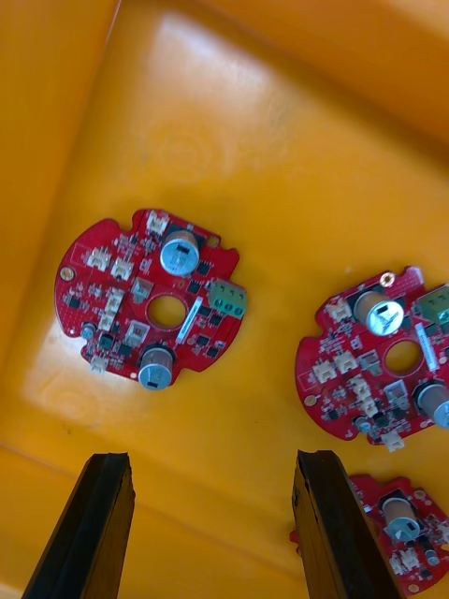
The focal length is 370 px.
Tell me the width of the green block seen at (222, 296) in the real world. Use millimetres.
18 millimetres, roughly.
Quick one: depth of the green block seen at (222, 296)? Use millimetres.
168 millimetres, roughly.
